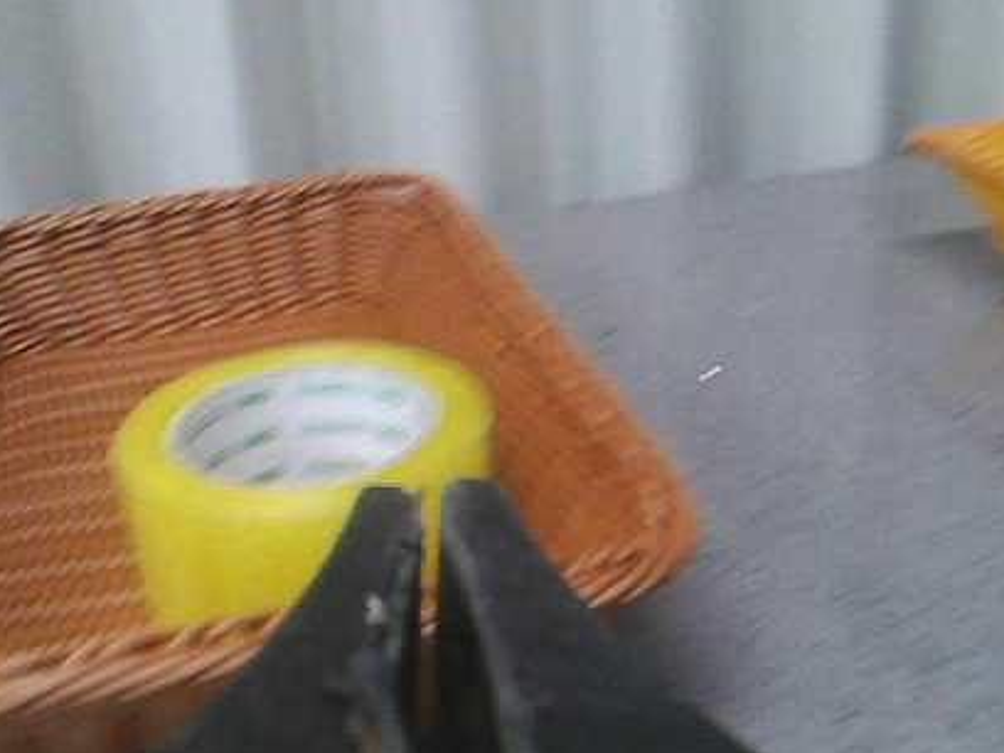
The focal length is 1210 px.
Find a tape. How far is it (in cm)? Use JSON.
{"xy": [242, 461], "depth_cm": 37.0}
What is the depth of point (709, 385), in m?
0.500
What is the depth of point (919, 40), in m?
0.782
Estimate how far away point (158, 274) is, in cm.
54.9
